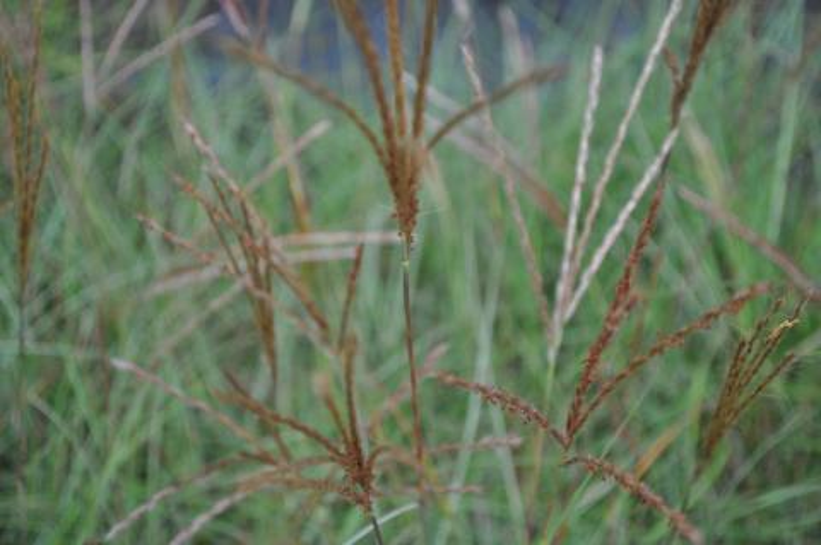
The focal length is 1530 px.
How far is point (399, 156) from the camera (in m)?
0.64
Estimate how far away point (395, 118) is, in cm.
64.4
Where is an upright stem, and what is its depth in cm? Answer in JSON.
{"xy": [409, 352], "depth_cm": 74.1}
